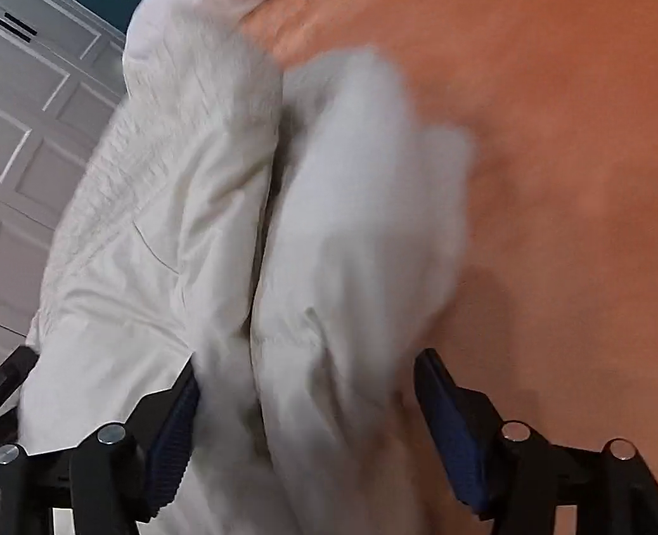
<question>which one is more distant the spot at pixel x=606, y=374 or the spot at pixel x=91, y=510
A. the spot at pixel x=606, y=374 B. the spot at pixel x=91, y=510</question>
<answer>A. the spot at pixel x=606, y=374</answer>
<question>Which is nearer in depth, the spot at pixel x=77, y=18 or the spot at pixel x=632, y=407?
A. the spot at pixel x=632, y=407 B. the spot at pixel x=77, y=18</question>
<answer>A. the spot at pixel x=632, y=407</answer>
<question>For the spot at pixel x=87, y=29 and the spot at pixel x=477, y=347, whose distance to the camera is larger?
A. the spot at pixel x=87, y=29 B. the spot at pixel x=477, y=347</question>
<answer>A. the spot at pixel x=87, y=29</answer>
<question>Please give distance of the spot at pixel x=495, y=62 from the spot at pixel x=606, y=374.
A. 0.21 m B. 0.11 m</question>
<answer>A. 0.21 m</answer>
